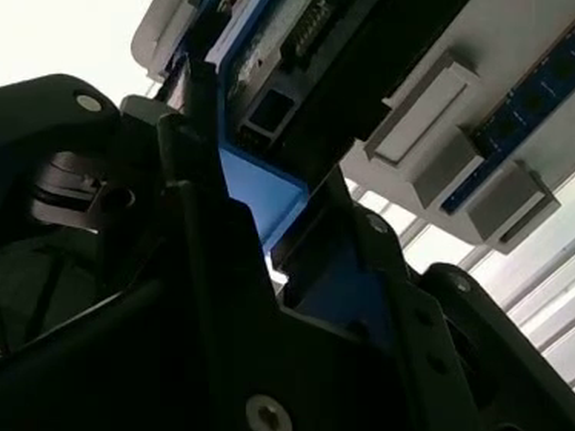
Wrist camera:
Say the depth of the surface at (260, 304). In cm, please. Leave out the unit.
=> 8.0
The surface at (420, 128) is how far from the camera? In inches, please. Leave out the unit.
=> 11.0
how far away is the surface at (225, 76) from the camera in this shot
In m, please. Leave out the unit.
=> 0.143
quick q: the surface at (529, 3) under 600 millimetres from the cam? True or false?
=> True
